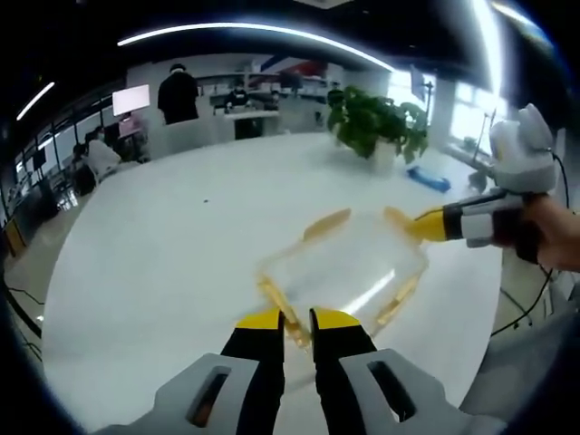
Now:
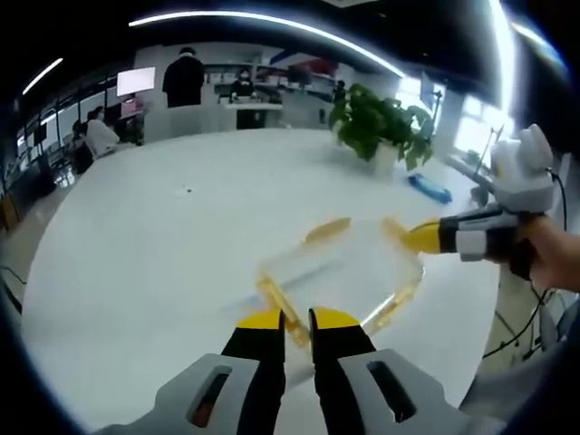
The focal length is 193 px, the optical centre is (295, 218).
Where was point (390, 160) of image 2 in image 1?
[388, 156]
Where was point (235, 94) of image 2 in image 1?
[230, 104]
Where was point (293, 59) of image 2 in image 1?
[283, 64]
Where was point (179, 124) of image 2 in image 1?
[183, 139]
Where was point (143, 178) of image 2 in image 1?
[156, 193]
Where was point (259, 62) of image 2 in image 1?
[250, 70]
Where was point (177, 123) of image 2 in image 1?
[180, 138]
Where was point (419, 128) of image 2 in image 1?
[413, 121]
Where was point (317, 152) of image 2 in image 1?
[319, 155]
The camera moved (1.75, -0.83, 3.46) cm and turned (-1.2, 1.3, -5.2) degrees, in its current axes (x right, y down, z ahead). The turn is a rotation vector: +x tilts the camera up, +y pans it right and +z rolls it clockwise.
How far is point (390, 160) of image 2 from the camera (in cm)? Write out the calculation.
Same point in image 1: (388, 156)
Lens distortion: too large to triangulate
Depth ≈ 54.3 cm
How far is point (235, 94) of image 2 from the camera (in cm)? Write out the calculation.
Same point in image 1: (230, 104)
Lens distortion: too large to triangulate
Depth ≈ 275.8 cm
